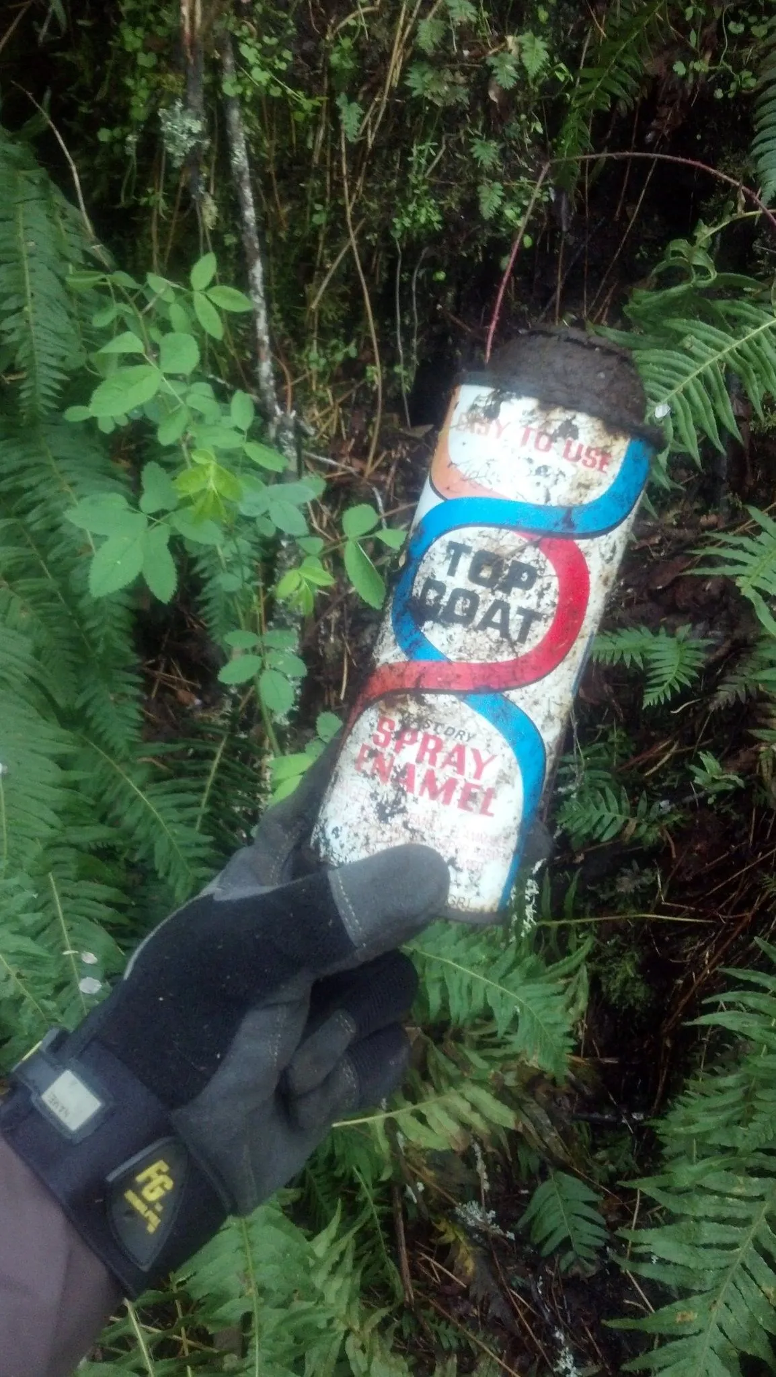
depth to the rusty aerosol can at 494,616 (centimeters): 37.9
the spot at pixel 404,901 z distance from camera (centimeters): 34.8
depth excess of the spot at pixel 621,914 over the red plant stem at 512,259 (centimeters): 7.4
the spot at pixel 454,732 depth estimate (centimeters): 37.7
